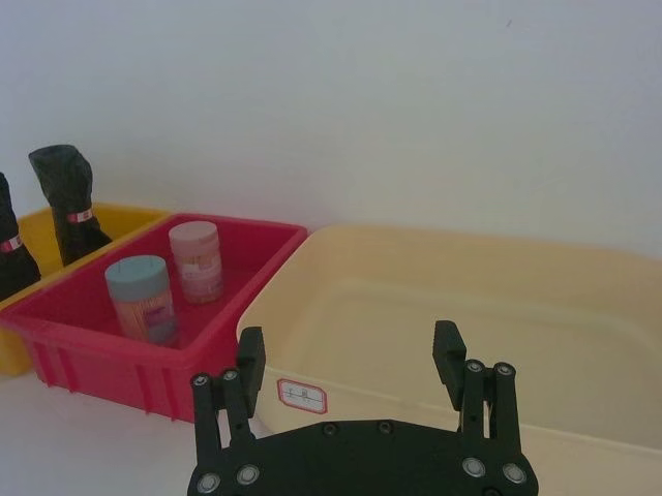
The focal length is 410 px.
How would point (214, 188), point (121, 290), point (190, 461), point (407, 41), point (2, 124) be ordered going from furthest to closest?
point (2, 124), point (214, 188), point (407, 41), point (121, 290), point (190, 461)

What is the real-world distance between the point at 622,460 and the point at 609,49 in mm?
317

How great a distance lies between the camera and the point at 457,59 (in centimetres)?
36.8

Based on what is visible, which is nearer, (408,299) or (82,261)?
(82,261)

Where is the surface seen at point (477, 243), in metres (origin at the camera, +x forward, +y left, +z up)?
(0.422, -0.150, 0.005)

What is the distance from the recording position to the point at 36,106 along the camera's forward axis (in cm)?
51.3

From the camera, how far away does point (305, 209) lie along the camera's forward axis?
0.474 m

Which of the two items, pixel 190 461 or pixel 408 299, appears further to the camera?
pixel 408 299

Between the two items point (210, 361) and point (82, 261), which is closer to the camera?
point (210, 361)

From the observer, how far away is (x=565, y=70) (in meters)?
0.350

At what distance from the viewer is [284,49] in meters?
0.404

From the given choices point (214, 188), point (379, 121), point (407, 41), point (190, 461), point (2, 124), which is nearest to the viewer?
point (190, 461)

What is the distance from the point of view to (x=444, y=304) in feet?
1.446

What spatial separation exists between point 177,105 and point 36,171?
0.521 feet

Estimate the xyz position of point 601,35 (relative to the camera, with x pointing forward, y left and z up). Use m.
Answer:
(0.332, -0.222, 0.176)

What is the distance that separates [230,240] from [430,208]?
0.784 feet

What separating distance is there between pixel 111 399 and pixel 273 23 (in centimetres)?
37.1

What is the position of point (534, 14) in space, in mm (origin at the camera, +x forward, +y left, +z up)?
(338, -169, 197)

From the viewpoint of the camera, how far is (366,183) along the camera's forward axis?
44.2 centimetres

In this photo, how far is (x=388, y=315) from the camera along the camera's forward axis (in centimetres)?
42.5

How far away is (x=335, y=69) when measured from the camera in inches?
15.75

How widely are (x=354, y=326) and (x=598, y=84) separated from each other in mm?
310

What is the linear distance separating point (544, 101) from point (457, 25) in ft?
0.341
